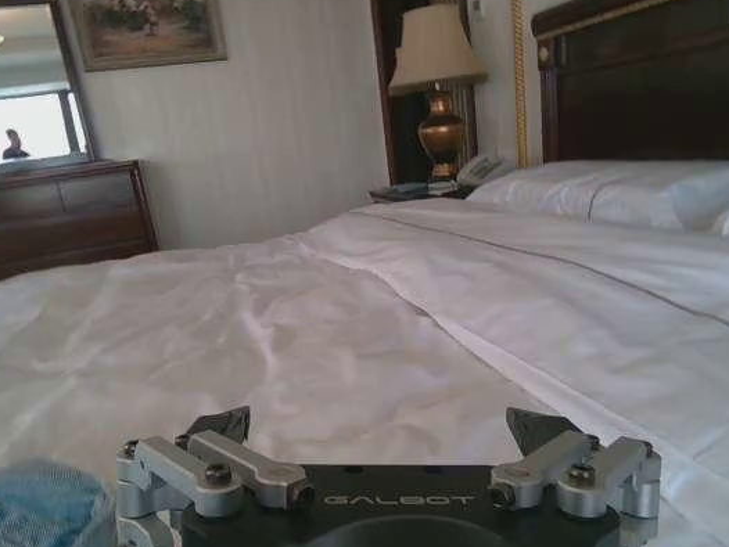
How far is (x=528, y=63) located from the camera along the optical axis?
2086 millimetres

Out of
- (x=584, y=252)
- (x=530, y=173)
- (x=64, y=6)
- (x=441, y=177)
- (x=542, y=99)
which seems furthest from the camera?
(x=64, y=6)

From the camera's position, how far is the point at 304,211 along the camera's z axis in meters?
3.538

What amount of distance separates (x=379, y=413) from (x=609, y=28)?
5.247 feet

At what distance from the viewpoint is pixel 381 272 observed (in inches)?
36.08

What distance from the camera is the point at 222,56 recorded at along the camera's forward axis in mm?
3194

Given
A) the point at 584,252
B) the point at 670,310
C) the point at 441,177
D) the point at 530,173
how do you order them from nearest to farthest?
the point at 670,310 < the point at 584,252 < the point at 530,173 < the point at 441,177

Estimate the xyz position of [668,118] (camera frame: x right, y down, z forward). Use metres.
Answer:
(0.841, -0.429, 1.520)

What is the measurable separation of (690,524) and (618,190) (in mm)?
1067

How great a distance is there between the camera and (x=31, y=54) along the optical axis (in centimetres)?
285.3

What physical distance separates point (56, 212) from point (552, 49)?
2345 mm

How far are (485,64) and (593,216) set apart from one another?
51.09 inches

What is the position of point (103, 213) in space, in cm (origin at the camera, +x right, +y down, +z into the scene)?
(-132.3, -30.2, 272.3)

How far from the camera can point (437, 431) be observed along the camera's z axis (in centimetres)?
46.6

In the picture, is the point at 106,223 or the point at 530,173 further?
the point at 106,223

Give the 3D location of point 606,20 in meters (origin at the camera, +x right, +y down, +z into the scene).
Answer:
(0.726, -0.762, 1.657)

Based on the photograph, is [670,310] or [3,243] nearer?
[670,310]

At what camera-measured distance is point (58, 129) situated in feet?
9.738

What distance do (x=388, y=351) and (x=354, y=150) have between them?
305.0 centimetres

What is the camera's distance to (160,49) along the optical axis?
308.0 cm

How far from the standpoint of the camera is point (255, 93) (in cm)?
330.2

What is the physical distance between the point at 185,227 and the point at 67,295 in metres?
2.276

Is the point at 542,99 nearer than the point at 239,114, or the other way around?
the point at 542,99
